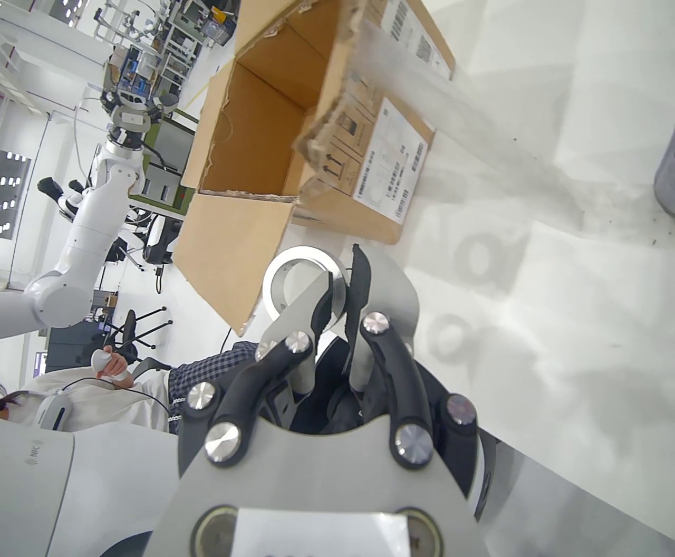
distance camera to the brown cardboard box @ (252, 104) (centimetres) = 43.6
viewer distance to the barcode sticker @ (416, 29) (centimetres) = 23.1
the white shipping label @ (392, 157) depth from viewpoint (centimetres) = 25.9
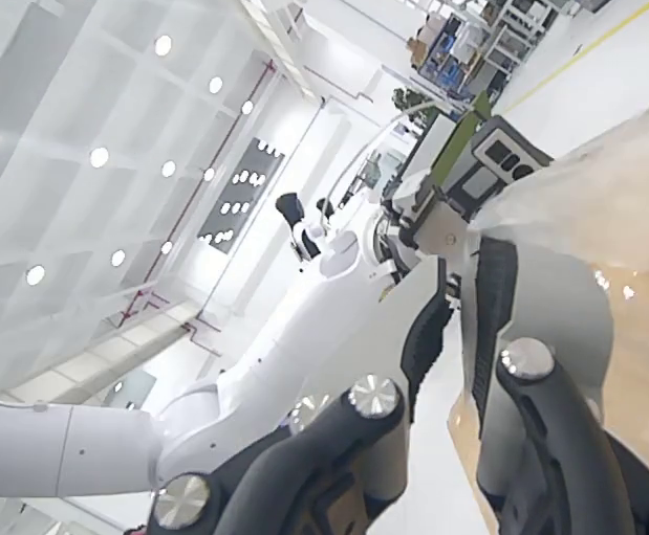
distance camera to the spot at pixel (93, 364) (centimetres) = 694.9
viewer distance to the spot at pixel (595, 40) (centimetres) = 337.7
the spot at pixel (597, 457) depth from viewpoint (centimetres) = 6.4
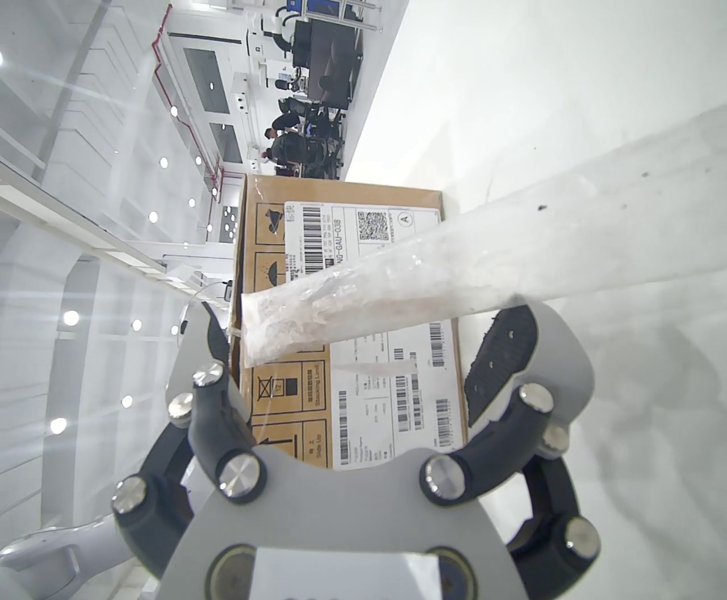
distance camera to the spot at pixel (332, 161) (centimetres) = 431.1
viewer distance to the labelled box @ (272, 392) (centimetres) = 17.0
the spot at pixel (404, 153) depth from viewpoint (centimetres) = 29.9
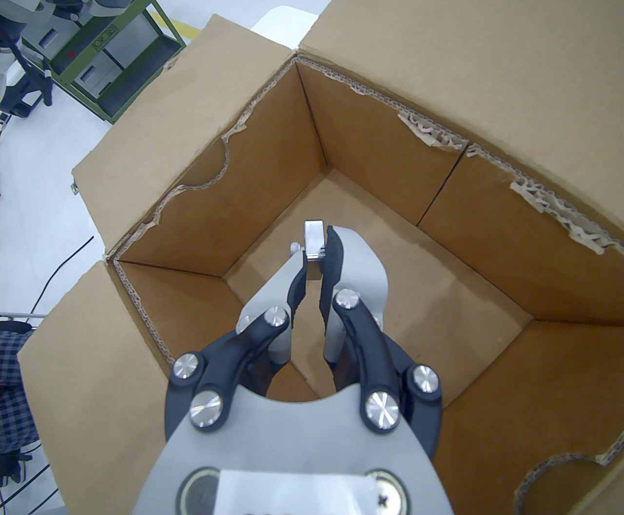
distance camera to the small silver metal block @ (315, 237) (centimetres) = 12.1
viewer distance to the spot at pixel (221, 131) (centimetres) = 18.5
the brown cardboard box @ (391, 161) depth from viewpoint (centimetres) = 20.1
